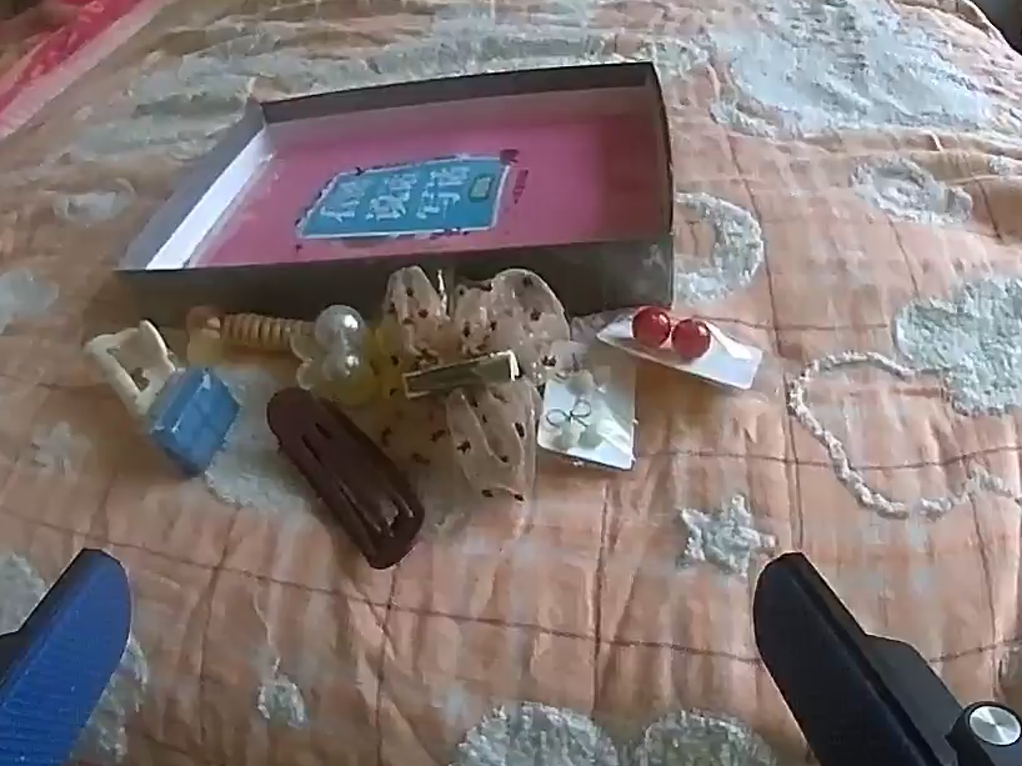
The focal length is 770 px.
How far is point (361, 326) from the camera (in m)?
0.357
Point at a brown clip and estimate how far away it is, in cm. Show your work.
Location: (349, 472)
Edge pixels: (316, 494), (375, 446)
Size in the image = sqrt((375 - 316)^2 + (494 - 446)^2) = 76 px
Physical size: about 3.2 cm
Distance from the camera = focal length * physical size / size in the image = 770 * 3.2 / 76 = 32.4 cm
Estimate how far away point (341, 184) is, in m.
0.505
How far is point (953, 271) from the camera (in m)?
0.332
